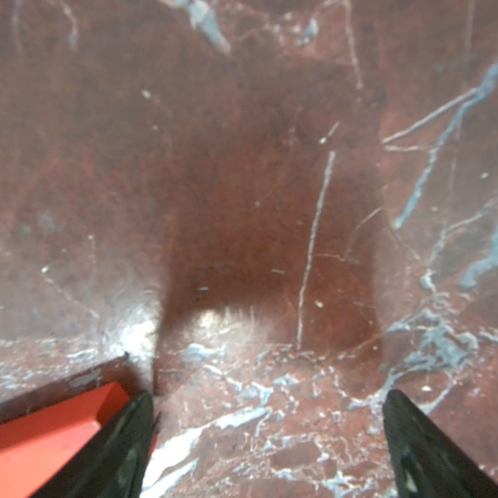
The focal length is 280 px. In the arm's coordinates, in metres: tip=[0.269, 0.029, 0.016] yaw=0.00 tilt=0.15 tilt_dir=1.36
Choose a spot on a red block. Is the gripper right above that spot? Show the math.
Red block: pixel (12, 459)
Where the gripper would land: (268, 386)
Offset right in the picture ≈ -0.085 m
Offset up in the picture ≈ -0.014 m
Picture right, in the arm's axes = (cos(yaw), sin(yaw)) = (cos(0.00), sin(0.00)) = (1.000, 0.000)
Picture up, in the arm's axes = (-sin(yaw), cos(yaw)) = (0.000, 1.000)
Move = offset right · picture right + offset up · picture up = -0.085 · (1.000, 0.000) + (-0.014) · (0.000, 1.000) = (-0.085, -0.014) m
Target = tip + move = (0.269, 0.029) + (-0.085, -0.014) = (0.184, 0.015) m
Length of the move = √((-0.085)² + (-0.014)²) = 0.086 m
Lined up (within 0.02 m)? 0.086 ≥ 0.02, so no
